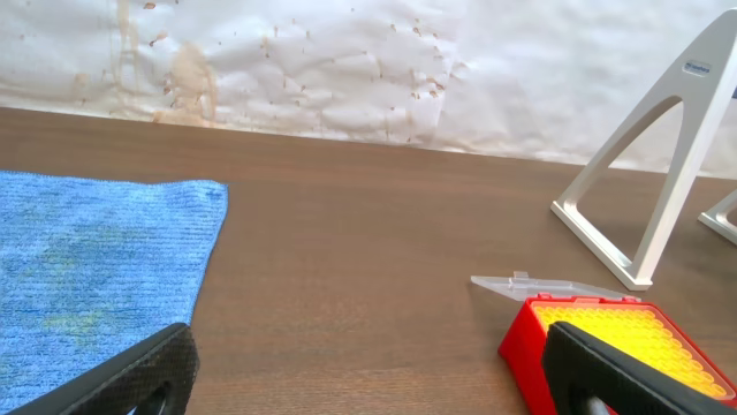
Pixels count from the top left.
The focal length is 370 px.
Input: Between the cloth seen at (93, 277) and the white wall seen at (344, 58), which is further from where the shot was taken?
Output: white wall
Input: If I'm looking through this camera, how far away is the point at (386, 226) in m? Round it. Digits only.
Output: 0.44
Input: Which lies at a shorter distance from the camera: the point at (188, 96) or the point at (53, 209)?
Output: point at (53, 209)
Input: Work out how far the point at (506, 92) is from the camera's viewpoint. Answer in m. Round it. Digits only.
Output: 0.63
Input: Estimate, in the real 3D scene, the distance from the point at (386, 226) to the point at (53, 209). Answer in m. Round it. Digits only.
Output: 0.34
